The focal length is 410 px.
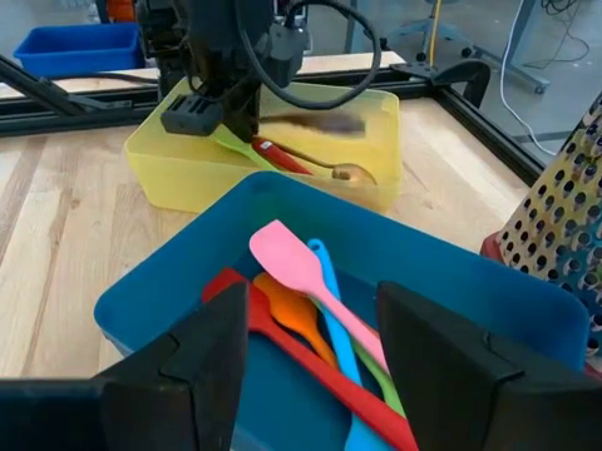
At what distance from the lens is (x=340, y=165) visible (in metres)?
0.465

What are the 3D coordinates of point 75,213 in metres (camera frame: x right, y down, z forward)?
(-0.229, -0.012, 0.395)

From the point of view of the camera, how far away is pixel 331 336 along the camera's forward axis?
279 mm

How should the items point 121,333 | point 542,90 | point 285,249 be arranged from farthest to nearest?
point 542,90 > point 285,249 > point 121,333

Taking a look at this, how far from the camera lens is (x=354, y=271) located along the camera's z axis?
0.350 meters

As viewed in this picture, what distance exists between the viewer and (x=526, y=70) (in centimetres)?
279.7

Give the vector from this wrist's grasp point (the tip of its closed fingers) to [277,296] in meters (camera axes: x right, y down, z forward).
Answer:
(-0.021, 0.037, 0.211)

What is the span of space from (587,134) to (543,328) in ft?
0.419

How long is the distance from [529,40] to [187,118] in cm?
318.2

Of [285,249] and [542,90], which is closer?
[285,249]

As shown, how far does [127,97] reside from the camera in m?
0.542

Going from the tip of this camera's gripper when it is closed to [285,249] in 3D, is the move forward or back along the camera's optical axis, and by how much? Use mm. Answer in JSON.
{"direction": "forward", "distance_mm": 199}

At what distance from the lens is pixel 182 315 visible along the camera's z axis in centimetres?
31.6

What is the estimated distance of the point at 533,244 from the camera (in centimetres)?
30.7

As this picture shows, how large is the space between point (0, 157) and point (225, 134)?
0.279 meters

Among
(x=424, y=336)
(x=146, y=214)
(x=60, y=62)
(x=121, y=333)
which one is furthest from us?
(x=60, y=62)

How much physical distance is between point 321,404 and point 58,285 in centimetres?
23.8

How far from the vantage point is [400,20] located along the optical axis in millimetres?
3251

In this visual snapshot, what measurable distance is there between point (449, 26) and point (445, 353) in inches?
139.32

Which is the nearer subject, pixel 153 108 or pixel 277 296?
pixel 277 296

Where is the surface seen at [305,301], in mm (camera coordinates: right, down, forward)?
(3, 59, 317)

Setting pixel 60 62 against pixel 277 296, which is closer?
pixel 277 296

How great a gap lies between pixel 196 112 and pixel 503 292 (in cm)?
27.7

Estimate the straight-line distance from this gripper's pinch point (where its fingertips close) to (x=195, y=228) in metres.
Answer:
0.211

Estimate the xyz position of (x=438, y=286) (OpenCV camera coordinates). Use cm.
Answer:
(10.3, 4.6, 31.4)

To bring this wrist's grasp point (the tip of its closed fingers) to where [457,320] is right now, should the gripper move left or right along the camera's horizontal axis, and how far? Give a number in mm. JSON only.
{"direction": "right", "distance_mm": 28}

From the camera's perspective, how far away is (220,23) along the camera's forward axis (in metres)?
0.292
